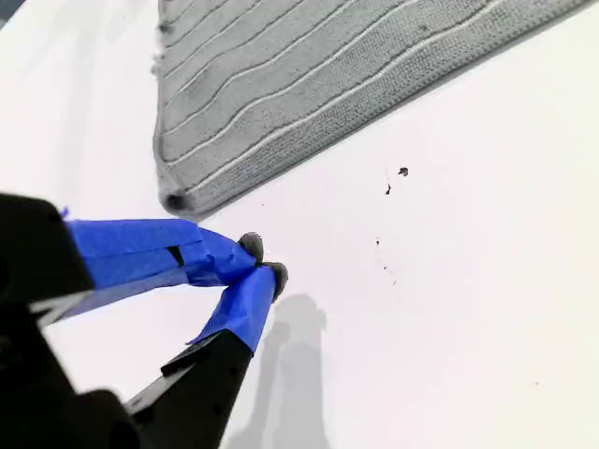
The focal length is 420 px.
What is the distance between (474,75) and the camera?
15.0 centimetres

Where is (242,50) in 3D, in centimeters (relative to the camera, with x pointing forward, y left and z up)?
(24.9, 3.5, 10.2)

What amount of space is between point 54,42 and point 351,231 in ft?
1.574

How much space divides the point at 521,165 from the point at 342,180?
6.4 cm

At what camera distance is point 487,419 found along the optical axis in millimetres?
111

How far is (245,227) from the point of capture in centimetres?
19.0

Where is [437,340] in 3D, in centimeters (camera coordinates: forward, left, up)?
(12.5, -4.0, -3.4)

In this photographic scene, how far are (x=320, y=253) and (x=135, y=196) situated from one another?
0.155m

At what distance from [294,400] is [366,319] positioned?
0.038 m

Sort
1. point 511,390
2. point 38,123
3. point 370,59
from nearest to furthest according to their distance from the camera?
point 511,390 < point 370,59 < point 38,123

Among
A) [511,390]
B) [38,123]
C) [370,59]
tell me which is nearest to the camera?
[511,390]

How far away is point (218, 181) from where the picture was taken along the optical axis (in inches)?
8.56

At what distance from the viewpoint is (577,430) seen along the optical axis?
99 millimetres

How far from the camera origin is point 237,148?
0.717ft

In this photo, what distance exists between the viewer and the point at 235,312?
111 millimetres

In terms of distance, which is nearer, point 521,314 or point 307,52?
point 521,314

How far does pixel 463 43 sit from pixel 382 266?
0.089 meters

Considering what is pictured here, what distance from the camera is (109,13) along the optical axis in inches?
16.03

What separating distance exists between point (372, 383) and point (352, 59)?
136mm

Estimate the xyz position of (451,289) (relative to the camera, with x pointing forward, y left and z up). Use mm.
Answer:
(128, -45, -20)

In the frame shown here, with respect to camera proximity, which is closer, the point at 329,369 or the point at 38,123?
the point at 329,369

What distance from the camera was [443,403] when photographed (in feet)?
0.387
